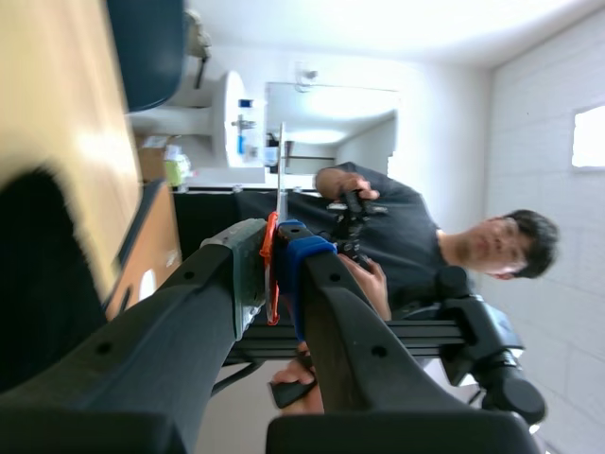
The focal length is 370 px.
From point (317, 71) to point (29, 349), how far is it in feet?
9.010

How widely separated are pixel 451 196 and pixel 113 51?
2.664 m

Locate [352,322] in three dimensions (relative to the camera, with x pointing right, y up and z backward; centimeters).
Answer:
(0.9, -1.9, -7.2)

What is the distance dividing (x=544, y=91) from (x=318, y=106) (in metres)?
1.476

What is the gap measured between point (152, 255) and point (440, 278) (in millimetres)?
678

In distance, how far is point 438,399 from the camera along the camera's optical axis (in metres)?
0.056

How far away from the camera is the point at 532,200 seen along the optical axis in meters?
2.274

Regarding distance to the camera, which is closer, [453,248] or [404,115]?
[453,248]

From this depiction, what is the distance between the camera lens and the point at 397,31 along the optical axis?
2.251 m

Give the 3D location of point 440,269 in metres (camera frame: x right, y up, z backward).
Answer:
(0.342, -0.114, -0.958)

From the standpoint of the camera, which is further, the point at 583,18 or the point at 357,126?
the point at 357,126

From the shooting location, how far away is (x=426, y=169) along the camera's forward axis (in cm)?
274.1

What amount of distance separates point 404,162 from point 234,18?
4.866ft

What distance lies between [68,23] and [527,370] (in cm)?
272.8

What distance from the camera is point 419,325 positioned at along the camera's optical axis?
0.833 m

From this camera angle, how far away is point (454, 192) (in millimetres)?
2765

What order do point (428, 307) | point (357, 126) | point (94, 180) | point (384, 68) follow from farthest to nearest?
1. point (357, 126)
2. point (384, 68)
3. point (428, 307)
4. point (94, 180)

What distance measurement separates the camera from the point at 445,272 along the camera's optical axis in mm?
940

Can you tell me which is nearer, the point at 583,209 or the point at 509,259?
the point at 509,259

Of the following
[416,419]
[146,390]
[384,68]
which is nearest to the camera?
[416,419]

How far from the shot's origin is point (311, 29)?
7.500 feet

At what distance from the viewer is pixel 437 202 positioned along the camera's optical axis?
2764mm

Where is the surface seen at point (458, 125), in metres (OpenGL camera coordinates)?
(1.118, 0.740, -2.728)
